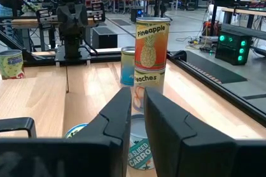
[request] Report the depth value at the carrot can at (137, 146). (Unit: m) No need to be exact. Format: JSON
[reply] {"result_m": 0.28}
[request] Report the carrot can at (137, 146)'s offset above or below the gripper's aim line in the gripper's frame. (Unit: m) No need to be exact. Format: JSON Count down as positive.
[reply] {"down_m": 0.15}
